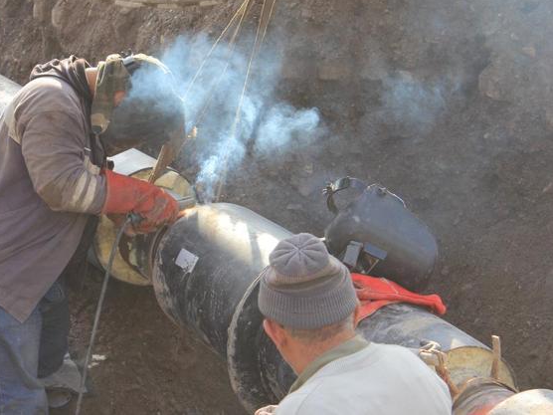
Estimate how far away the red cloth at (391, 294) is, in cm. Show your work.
Edges: (358, 311), (445, 305)
Physical size ~ 35.9 cm
Size in the image = sqrt((445 - 358)**2 + (311 - 305)**2) = 87 px
Focal length ~ 720 px
Depth = focal length * physical size / size in the image = 720 * 35.9 / 87 = 297.1 cm
